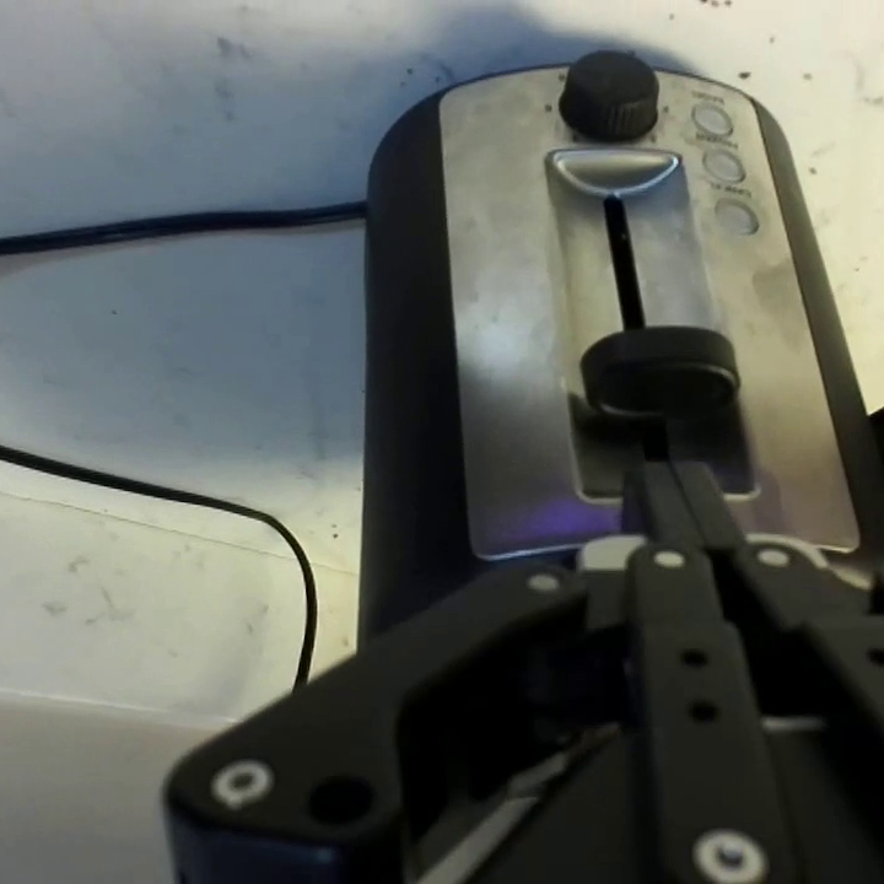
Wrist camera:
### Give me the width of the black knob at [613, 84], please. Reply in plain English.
Probably around 27 millimeters.

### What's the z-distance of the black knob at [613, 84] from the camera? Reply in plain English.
Somewhere near 254 millimeters.

